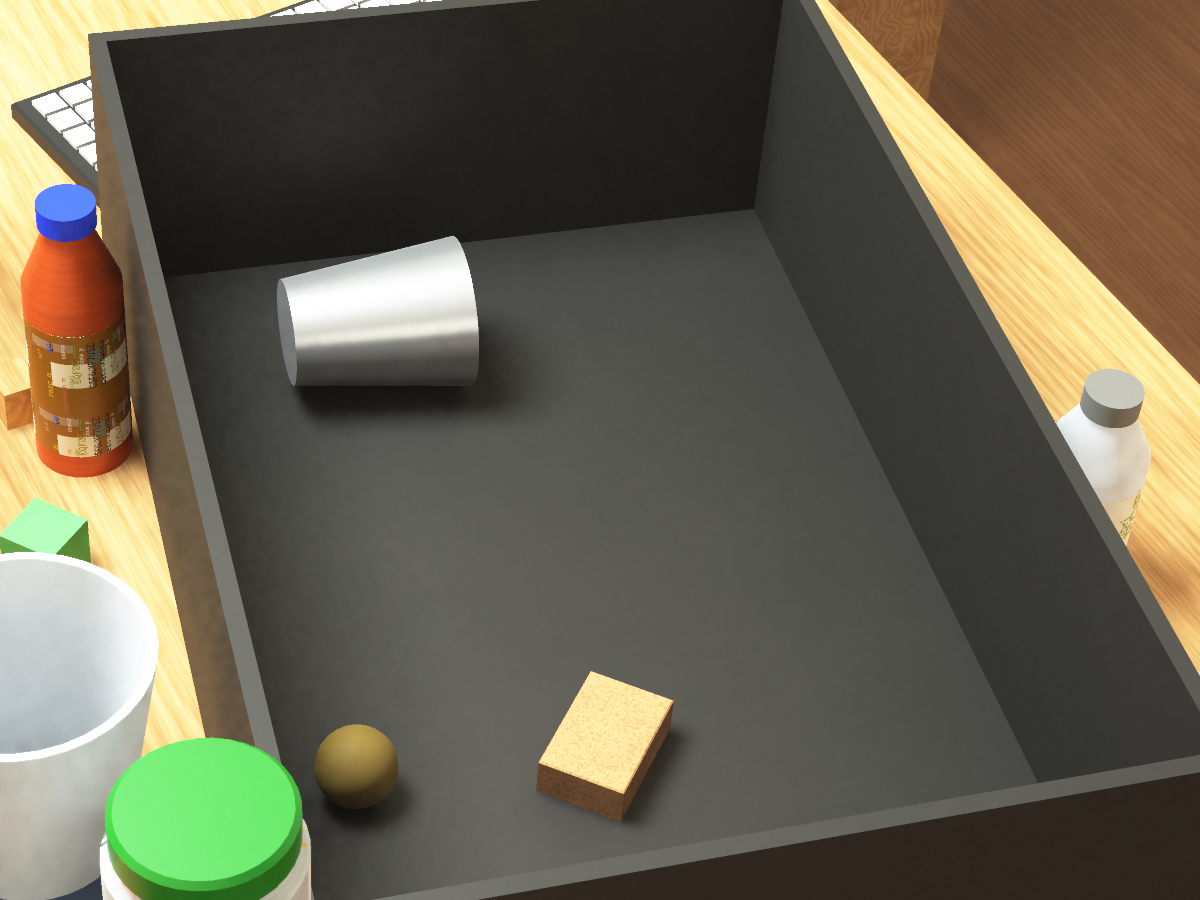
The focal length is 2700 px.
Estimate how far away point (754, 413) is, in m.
1.507
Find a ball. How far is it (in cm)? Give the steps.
Position in the image: (356, 766)
Opposite edges: (326, 796), (385, 737)
Apparent size = sqrt((385 - 326)**2 + (796 - 737)**2) = 83 px
Physical size ~ 3.9 cm
Depth = focal length * physical size / apparent size = 2700 * 3.9 / 83 = 126.9 cm
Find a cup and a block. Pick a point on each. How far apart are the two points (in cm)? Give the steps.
Cup: at (383, 320), depth ~ 144.3 cm
Block: at (15, 393), depth ~ 144.5 cm
Difference in the image plane ~ 20.1 cm
Depth difference = 144.5 - 144.3 = 0.2 cm
Total distance = sqrt(difference in the image plane**2 + depth difference**2) = sqrt(20.1**2 + 0.2**2) = 20.1 cm
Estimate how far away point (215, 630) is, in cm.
119.0
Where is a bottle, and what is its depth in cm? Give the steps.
Position in the image: (76, 339)
Opposite edges: (25, 335), (125, 326)
Apparent size = sqrt((125 - 25)**2 + (335 - 326)**2) = 100 px
Physical size ~ 5.1 cm
Depth = focal length * physical size / apparent size = 2700 * 5.1 / 100 = 137.7 cm
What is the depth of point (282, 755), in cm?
130.4
